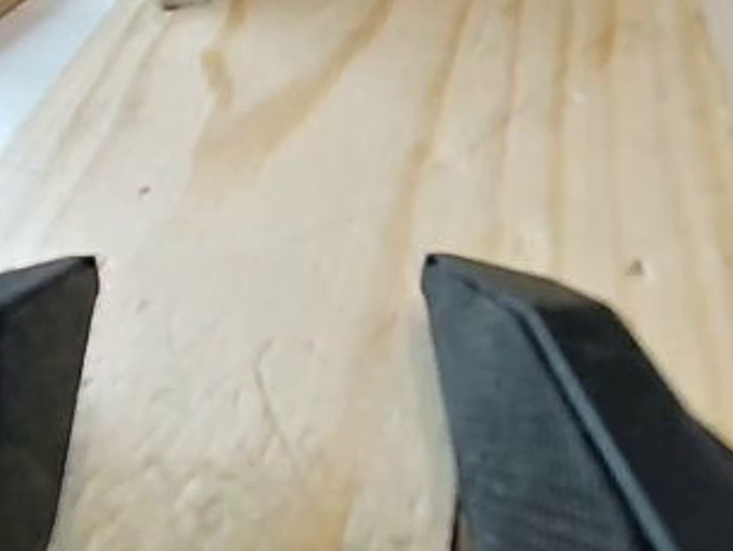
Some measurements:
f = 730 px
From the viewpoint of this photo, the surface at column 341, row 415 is 3.8 inches away.
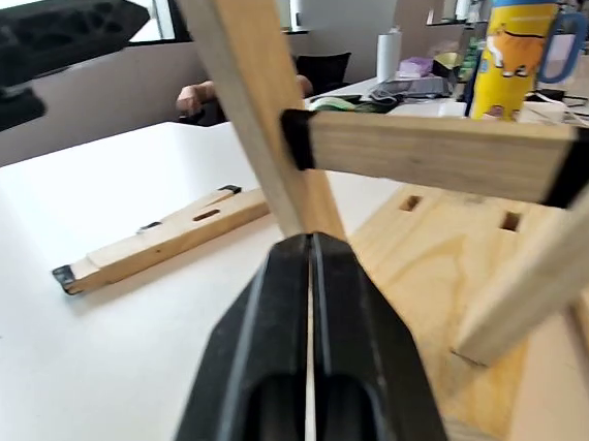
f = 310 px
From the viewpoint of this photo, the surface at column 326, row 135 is 4.7 inches away.
